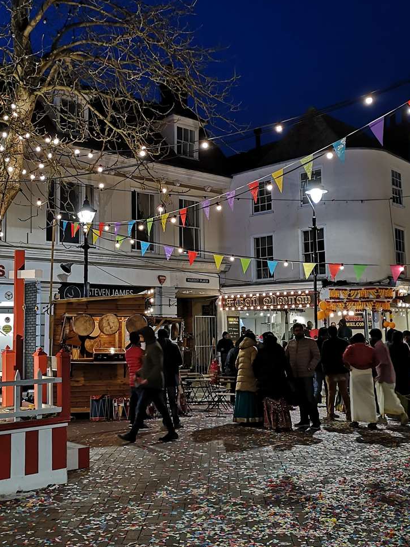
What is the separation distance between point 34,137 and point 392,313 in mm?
17653

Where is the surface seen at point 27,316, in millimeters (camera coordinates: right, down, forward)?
(-6303, 1524, 19898)

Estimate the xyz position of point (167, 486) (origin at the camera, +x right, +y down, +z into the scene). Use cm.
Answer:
(-43, 245, 654)

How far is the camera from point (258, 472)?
725 cm

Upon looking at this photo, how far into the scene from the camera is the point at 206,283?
24.4m

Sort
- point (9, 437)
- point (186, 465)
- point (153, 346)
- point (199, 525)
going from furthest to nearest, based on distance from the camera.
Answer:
point (153, 346) → point (186, 465) → point (9, 437) → point (199, 525)

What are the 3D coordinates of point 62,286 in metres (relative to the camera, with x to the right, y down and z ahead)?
(-5.15, 0.48, 20.35)

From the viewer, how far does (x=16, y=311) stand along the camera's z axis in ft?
28.3

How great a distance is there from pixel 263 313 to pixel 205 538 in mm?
20928

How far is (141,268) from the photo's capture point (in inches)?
880

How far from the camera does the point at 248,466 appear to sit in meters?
7.56

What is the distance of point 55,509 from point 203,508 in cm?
148

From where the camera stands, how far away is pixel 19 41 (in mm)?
9564

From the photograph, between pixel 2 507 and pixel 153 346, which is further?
pixel 153 346

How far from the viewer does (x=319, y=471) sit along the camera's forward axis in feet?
24.1

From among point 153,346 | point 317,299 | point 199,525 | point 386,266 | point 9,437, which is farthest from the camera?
point 386,266

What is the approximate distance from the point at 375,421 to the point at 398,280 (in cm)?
1433

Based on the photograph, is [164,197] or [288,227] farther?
[288,227]

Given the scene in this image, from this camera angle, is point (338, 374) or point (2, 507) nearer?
point (2, 507)

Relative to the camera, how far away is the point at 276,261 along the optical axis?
23456mm

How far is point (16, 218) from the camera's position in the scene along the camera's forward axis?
19.4 metres

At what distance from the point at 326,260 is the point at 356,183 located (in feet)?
11.1

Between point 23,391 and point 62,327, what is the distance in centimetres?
252
